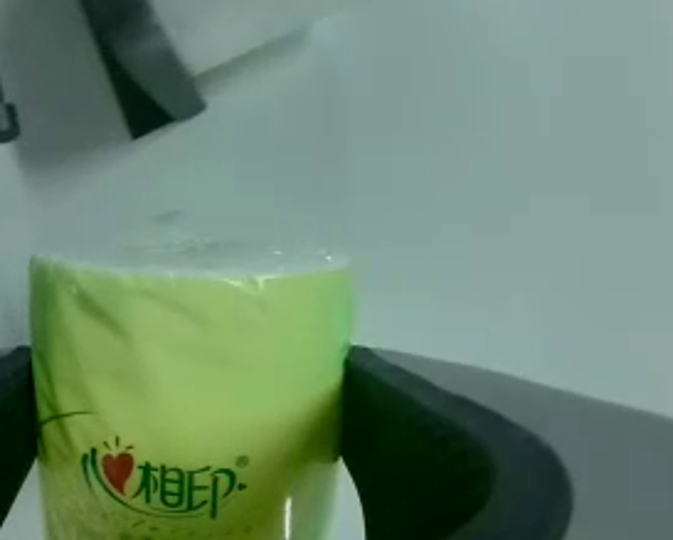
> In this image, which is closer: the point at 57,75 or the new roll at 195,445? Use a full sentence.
Between the point at 57,75 and the new roll at 195,445, the lens is nearest to the new roll at 195,445.
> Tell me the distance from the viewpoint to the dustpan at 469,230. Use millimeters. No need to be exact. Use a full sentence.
I'd need a view that shows the dustpan, and this one doesn't.
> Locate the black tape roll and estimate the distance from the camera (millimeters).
The camera can't see the black tape roll from here.
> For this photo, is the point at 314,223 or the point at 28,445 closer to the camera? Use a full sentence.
The point at 314,223 and the point at 28,445 differ in depth, and the closer of them is the point at 28,445.
